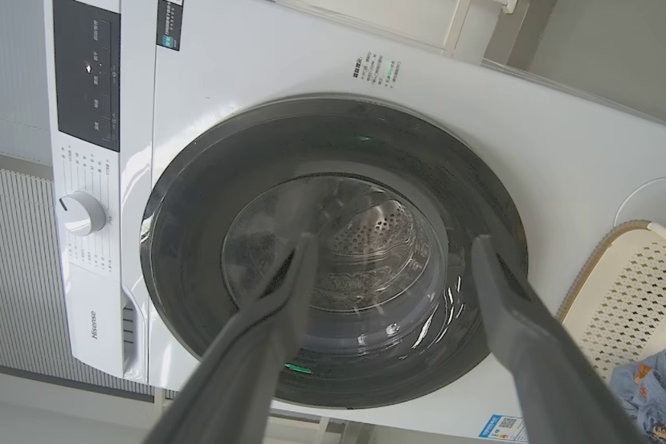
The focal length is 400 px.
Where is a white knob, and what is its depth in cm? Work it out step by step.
Pixel: (81, 213)
Edge pixels: (71, 192), (89, 234)
Apparent size = √((89 − 71)² + (234 − 192)²) = 46 px
Actual size ≈ 5.3 cm
Depth = focal length × actual size / apparent size = 400 × 5.3 / 46 = 46.1 cm
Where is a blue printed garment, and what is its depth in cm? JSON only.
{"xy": [656, 385], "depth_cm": 45.0}
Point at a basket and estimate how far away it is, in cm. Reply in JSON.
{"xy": [617, 313], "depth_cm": 52.8}
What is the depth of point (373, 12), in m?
1.22
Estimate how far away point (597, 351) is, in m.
0.55
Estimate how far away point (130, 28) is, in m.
0.39
